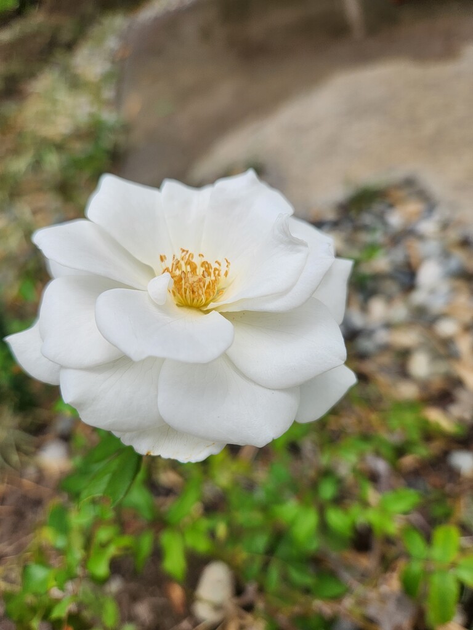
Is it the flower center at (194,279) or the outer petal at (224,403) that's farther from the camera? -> the flower center
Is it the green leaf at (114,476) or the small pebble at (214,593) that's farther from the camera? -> the small pebble
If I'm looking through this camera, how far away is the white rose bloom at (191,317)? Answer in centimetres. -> approx. 17.4 centimetres
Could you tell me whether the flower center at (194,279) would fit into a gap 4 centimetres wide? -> yep
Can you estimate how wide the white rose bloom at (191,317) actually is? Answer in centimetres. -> approx. 7.9 centimetres
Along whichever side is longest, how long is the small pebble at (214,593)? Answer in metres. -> approx. 0.027 metres
